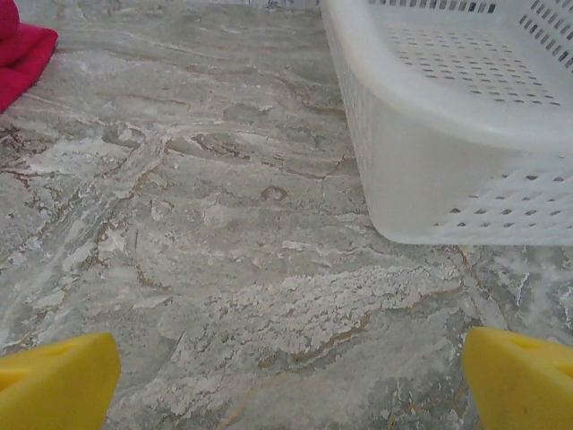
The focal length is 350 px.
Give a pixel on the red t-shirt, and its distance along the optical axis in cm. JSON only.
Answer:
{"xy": [22, 49], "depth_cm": 24.9}

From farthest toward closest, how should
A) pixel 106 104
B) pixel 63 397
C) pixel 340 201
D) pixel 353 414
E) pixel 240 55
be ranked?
pixel 240 55 > pixel 106 104 > pixel 340 201 > pixel 353 414 > pixel 63 397

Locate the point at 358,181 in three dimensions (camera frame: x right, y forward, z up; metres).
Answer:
(0.043, 0.211, 0.020)

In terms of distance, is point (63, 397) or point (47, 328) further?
point (47, 328)

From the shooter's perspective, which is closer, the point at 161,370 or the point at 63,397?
the point at 63,397

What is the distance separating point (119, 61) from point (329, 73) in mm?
167

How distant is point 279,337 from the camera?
0.149 metres

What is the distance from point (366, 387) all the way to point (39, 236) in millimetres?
166

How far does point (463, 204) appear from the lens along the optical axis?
0.136 meters

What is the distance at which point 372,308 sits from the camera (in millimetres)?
161

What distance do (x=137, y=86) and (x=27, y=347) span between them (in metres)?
0.187

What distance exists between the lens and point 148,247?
17.0 centimetres

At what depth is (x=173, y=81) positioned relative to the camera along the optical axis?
0.856ft

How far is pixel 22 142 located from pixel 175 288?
0.461 feet

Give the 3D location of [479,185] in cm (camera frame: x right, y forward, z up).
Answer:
(6.8, 12.3, 1.0)

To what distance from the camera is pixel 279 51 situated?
11.95 inches

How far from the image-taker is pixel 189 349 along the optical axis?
5.60 inches

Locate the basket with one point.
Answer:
(448,125)

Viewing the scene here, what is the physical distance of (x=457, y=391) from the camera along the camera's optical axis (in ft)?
0.462
